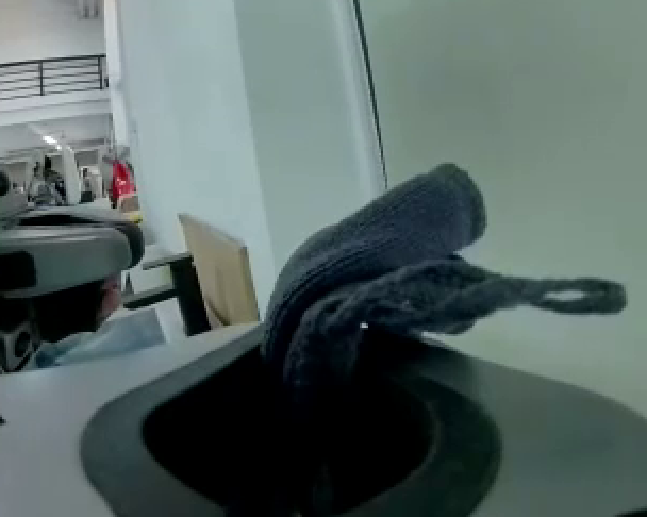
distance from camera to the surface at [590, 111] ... 265 mm
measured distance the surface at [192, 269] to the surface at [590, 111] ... 692 mm
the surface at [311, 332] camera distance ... 89 mm
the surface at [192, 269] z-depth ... 642 mm
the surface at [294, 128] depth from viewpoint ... 456 mm
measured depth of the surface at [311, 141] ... 477 mm
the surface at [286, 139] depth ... 450 mm
